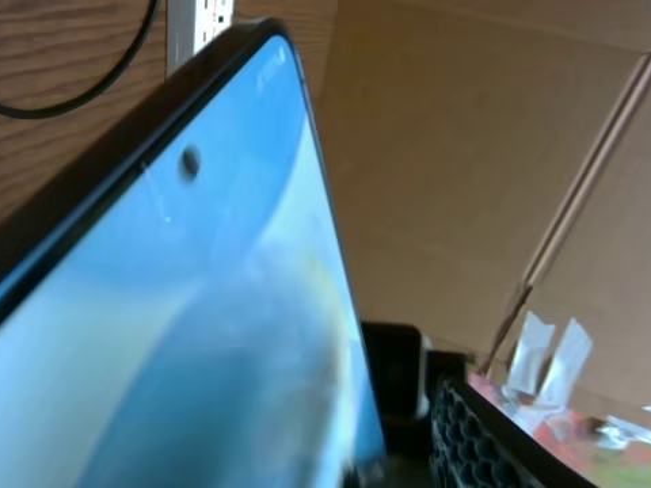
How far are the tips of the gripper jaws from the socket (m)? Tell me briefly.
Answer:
Approximately 0.299 m.
